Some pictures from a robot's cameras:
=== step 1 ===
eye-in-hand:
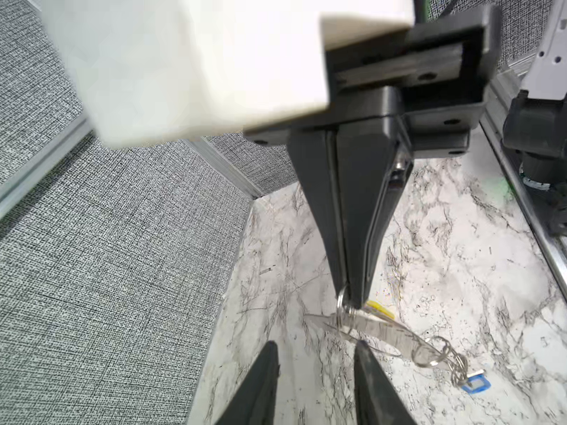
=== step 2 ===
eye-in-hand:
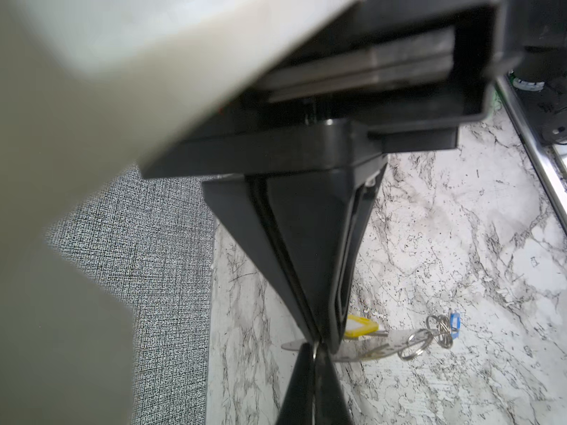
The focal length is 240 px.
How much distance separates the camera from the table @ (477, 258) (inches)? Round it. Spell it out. Eleven inches
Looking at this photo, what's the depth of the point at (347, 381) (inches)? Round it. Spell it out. Fourteen inches
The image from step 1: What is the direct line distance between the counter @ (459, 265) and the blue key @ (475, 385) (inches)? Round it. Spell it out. Six inches
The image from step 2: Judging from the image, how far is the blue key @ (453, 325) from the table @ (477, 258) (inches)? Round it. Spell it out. Four inches
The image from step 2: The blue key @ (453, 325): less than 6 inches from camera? No
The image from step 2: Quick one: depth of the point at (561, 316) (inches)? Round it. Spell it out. Nine inches
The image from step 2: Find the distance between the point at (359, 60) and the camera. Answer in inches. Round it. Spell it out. Two inches
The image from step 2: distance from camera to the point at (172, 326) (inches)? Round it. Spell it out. Twenty-five inches
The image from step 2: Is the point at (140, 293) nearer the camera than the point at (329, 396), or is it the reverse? The point at (329, 396)
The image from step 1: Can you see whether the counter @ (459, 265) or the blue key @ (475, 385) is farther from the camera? The counter
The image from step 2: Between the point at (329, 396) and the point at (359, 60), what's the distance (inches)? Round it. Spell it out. Three inches
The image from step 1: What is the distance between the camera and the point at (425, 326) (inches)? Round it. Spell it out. Thirteen inches
